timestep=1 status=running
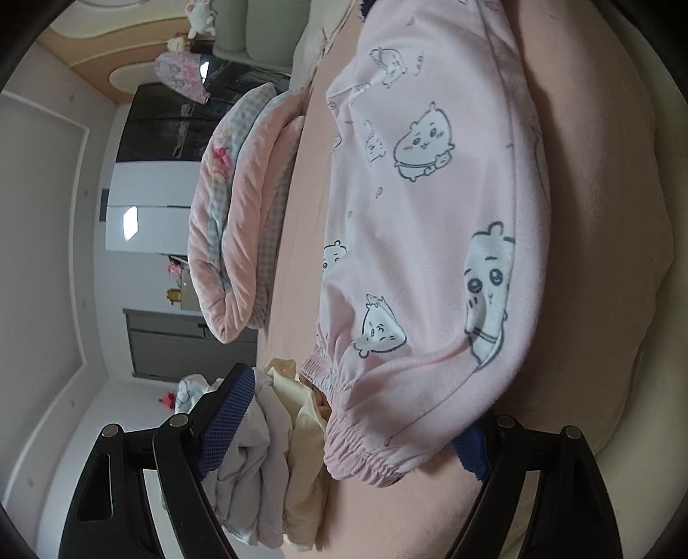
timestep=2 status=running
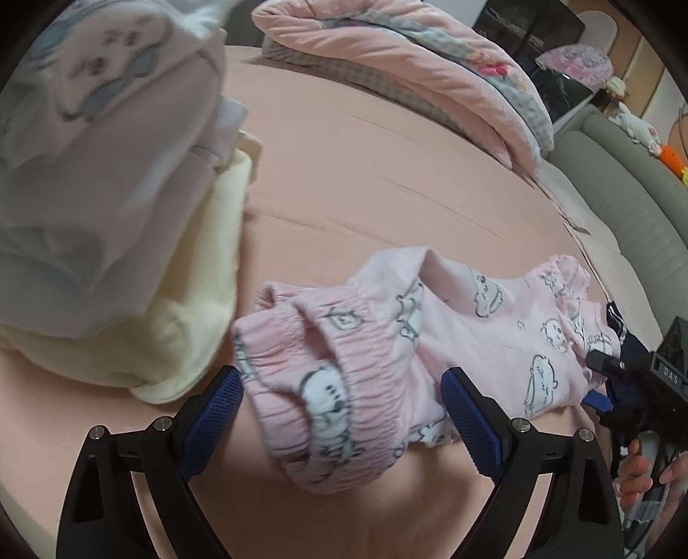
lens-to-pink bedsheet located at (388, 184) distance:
0.29 m
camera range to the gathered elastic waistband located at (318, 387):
0.09 m
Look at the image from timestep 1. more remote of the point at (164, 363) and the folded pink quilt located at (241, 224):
The point at (164, 363)
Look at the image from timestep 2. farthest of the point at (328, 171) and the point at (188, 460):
The point at (328, 171)
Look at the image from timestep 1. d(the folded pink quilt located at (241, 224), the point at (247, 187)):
0.12 m
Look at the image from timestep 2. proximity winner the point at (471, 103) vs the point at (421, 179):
The point at (421, 179)
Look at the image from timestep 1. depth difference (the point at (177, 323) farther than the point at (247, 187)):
1.64 m
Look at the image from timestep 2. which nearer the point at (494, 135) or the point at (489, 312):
The point at (489, 312)
